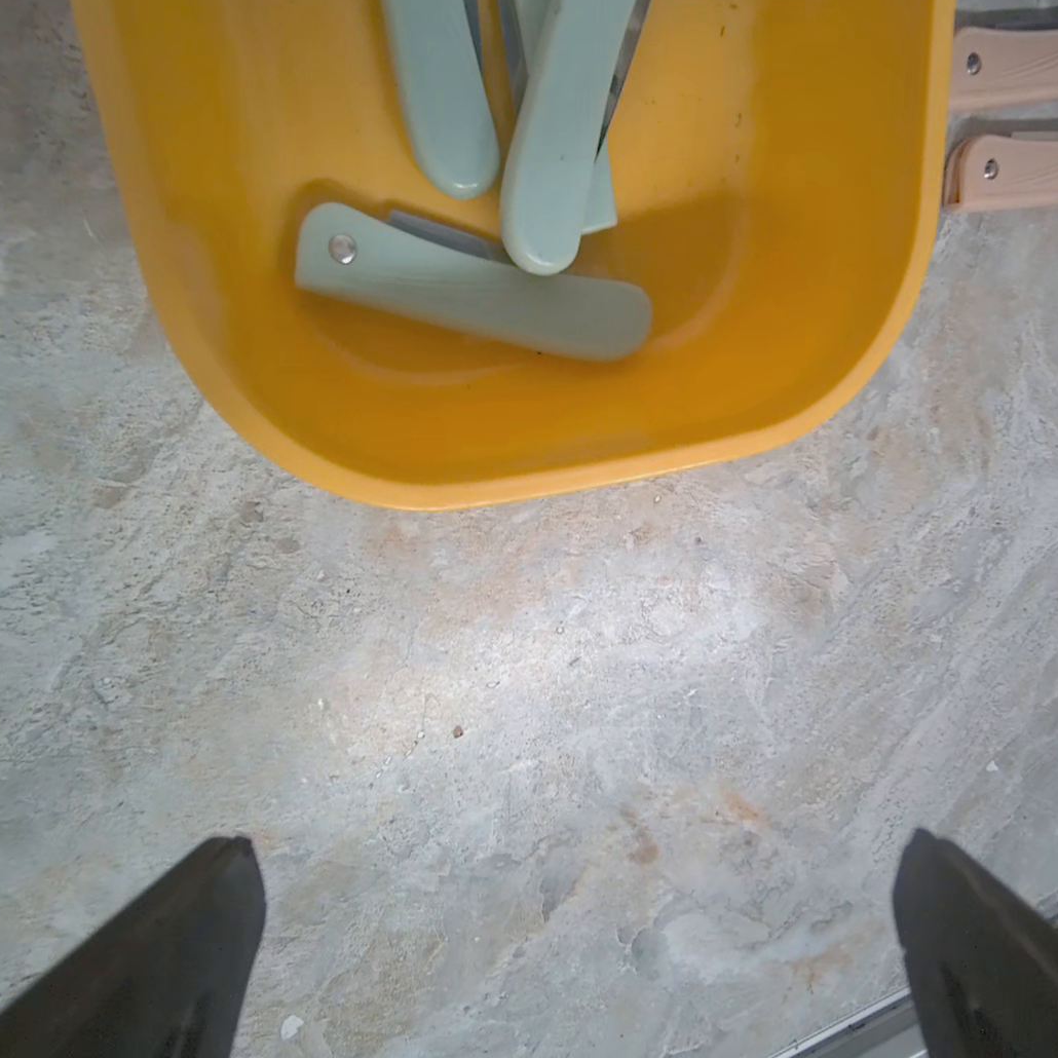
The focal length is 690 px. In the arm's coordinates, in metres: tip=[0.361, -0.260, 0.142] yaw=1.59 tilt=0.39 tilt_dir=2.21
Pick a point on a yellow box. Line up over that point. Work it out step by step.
Yellow box: at (776, 144)
Where the gripper would land: (453, 540)
Error right in the picture: about 0.093 m
Error up in the picture: about 0.107 m
Picture right, in the arm's axes = (cos(yaw), sin(yaw)) = (cos(1.59), sin(1.59)) = (-0.019, 1.000)
Picture up, in the arm's axes = (-sin(yaw), cos(yaw)) = (-1.000, -0.019)
Move = error right * picture right + error up * picture up = 0.093 * (-0.019, 1.000) + 0.107 * (-1.000, -0.019) = (-0.109, 0.091) m
New position = tip + move = (0.361, -0.260) + (-0.109, 0.091) = (0.252, -0.169) m
Distance to move = sqrt((-0.109)^2 + 0.091^2) = 0.142 m
Lined up before moving (within 0.02 m)? 0.142 >= 0.02, so no
